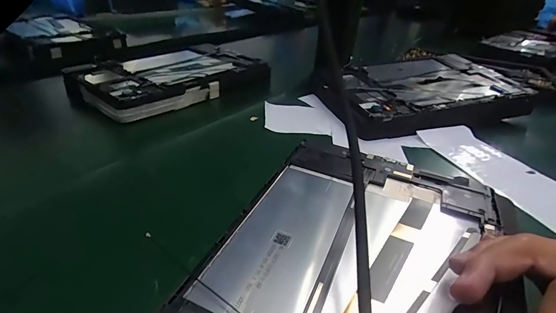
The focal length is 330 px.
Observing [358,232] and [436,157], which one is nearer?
[358,232]

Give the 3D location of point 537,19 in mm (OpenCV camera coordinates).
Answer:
(876, -464, 1109)

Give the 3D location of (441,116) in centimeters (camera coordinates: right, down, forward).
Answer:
(18.2, -4.4, 36.6)

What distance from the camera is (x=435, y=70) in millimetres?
455

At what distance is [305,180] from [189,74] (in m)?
0.277

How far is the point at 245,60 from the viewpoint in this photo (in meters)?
0.505

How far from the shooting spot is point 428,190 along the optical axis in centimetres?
23.4

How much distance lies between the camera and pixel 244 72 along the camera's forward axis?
474 millimetres

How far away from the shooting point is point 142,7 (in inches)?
39.16

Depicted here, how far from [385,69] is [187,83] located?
26.7 cm

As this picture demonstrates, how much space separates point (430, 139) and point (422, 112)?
0.030 metres

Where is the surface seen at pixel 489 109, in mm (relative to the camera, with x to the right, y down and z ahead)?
(246, -55, 382)

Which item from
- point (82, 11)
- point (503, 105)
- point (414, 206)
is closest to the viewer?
point (414, 206)

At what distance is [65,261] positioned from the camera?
1.161 feet

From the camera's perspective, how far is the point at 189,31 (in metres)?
1.223

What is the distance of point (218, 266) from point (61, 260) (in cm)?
27.8

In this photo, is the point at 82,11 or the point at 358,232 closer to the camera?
the point at 358,232

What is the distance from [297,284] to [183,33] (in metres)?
1.253

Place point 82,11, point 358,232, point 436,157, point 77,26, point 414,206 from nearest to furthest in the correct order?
point 358,232 → point 414,206 → point 436,157 → point 77,26 → point 82,11

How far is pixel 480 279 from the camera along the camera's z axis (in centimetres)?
14.3

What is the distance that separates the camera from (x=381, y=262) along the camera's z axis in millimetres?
176

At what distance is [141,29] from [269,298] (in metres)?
0.944

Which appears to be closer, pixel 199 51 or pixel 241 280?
pixel 241 280
